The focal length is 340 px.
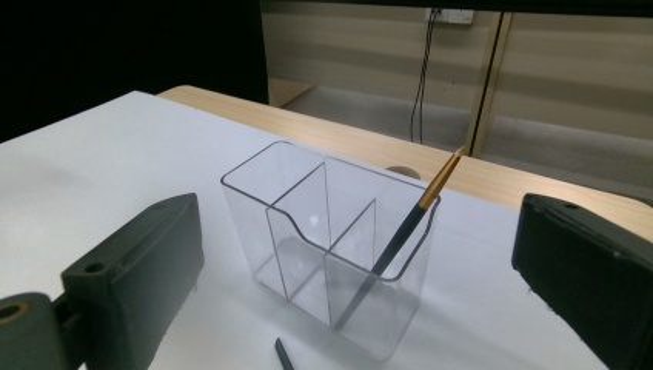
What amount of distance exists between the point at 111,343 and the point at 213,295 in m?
0.22

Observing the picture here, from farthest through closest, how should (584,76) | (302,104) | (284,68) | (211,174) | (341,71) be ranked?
1. (302,104)
2. (284,68)
3. (341,71)
4. (584,76)
5. (211,174)

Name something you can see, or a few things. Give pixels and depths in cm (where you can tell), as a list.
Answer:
- leaning pencil (408,224): 19.5 cm
- holder (308,232)

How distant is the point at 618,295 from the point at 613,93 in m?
1.47

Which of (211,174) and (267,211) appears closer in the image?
(267,211)

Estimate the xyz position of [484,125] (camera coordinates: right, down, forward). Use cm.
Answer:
(69.2, -25.4, 145.3)

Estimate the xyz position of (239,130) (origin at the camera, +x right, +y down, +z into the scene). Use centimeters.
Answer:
(-12.6, -7.8, 48.8)

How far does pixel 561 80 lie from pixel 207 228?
1.37 metres

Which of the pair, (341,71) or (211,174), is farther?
(341,71)

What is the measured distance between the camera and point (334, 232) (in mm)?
267

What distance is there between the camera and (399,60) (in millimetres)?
1478

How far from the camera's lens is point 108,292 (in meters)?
0.05

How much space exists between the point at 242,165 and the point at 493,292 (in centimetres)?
20.7

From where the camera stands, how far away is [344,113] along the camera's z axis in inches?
77.96

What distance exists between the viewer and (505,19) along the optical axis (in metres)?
1.18

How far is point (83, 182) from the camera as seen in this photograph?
40.6 centimetres

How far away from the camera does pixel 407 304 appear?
7.93 inches

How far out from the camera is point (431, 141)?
1.64m
